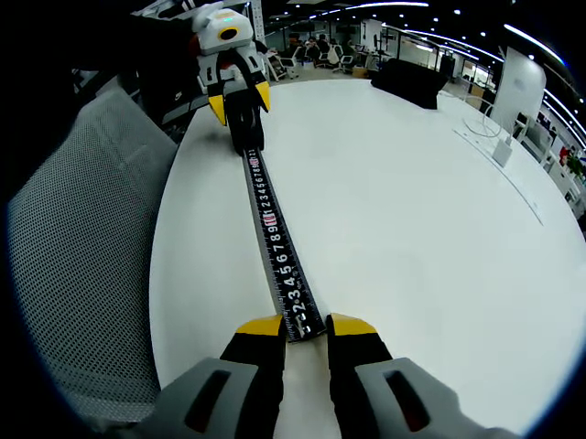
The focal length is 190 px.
### The blade at (275, 238) and the spot at pixel (216, 337): which is further from the camera? Tell me briefly.
The blade at (275, 238) is the farther one.

### How far is the spot at pixel (309, 140) beyond the spot at pixel (440, 267) as seen from the camera? Tell me briefly.
Around 12.8 centimeters deeper.

### Give me the range from the camera to the spot at pixel (246, 186). Tell me briefly.
Roughly 21.4 centimeters from the viewpoint.

### Find which of the spot at pixel (412, 112) and the spot at pixel (189, 162) lies farther from the camera. Tell me briefly.
The spot at pixel (412, 112) lies farther out.

### Distance of the spot at pixel (441, 347) from the lens? Tell me briefly.
Looks like 9.7 centimeters.

